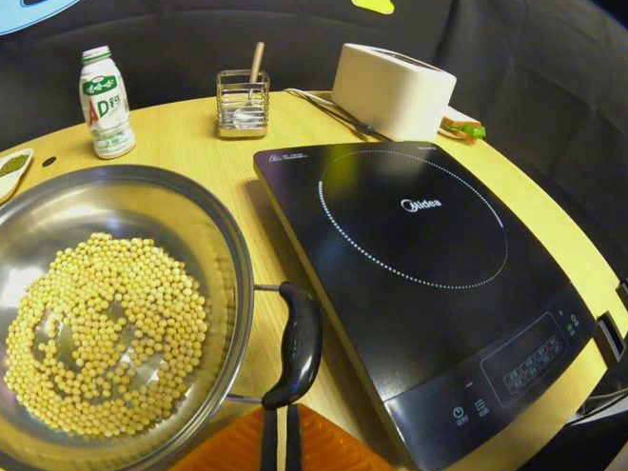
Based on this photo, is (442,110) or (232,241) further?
(442,110)

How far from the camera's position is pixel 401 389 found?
6.22 inches

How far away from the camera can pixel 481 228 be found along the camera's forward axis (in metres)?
0.279

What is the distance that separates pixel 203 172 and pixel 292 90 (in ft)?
1.273

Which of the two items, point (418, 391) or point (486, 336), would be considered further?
point (486, 336)

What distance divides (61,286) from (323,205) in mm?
252

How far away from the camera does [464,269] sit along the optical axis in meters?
0.238

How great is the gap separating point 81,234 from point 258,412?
0.250 metres

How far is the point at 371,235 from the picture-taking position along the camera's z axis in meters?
0.248

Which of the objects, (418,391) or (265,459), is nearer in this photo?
(265,459)

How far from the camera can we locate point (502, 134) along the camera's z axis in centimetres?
84.7

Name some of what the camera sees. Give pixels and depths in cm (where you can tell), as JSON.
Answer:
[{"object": "bottle", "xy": [106, 103], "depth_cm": 30.4}, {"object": "toaster", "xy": [393, 91], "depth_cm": 41.6}, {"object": "cooktop", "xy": [416, 272], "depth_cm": 22.7}, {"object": "wire holder", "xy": [243, 104]}, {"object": "wooden table", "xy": [186, 135], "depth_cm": 43.6}]

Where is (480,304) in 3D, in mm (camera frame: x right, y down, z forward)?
(137, 58, 215)

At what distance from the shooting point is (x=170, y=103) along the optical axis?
21.41 inches

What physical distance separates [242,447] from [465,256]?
0.241 meters

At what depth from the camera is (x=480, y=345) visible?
0.614ft

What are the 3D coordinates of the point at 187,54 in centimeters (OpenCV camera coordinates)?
(-25.4, -46.1, 51.4)

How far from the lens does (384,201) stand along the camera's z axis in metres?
0.283
